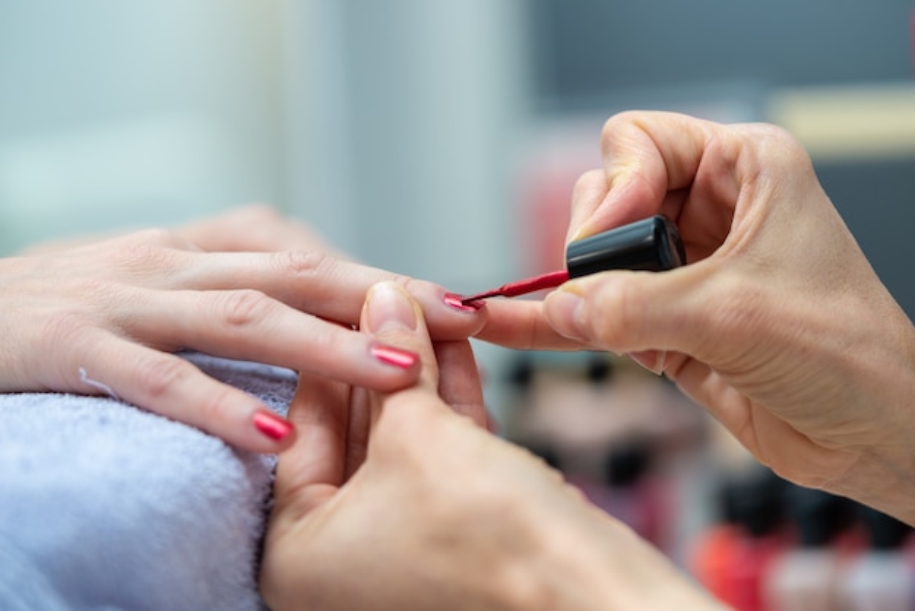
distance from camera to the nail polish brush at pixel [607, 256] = 39.2 cm
